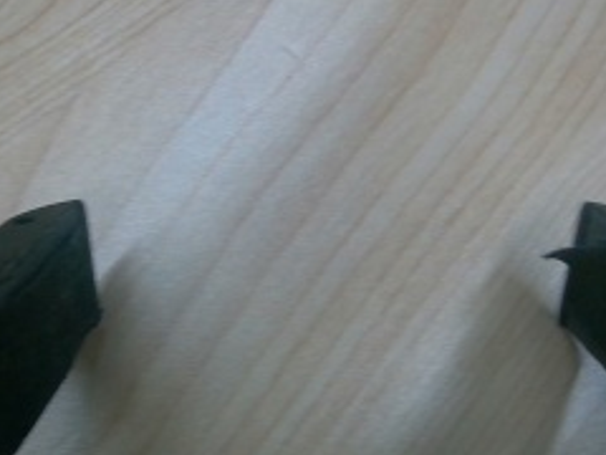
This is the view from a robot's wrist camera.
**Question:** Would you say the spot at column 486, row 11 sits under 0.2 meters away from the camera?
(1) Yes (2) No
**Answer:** (1) Yes

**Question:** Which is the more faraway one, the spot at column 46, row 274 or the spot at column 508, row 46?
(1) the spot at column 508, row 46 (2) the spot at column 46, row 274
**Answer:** (1) the spot at column 508, row 46

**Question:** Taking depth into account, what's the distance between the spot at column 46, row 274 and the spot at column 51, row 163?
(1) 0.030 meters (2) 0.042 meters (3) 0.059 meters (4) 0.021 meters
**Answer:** (2) 0.042 meters

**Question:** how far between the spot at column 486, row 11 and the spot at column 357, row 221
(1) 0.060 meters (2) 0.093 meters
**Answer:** (1) 0.060 meters

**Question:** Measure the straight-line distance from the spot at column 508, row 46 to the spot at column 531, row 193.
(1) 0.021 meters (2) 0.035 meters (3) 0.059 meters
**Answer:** (2) 0.035 meters

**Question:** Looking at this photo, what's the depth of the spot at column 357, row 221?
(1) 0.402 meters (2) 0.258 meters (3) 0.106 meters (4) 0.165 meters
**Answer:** (3) 0.106 meters

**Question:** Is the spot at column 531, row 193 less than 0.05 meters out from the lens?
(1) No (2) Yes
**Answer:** (1) No

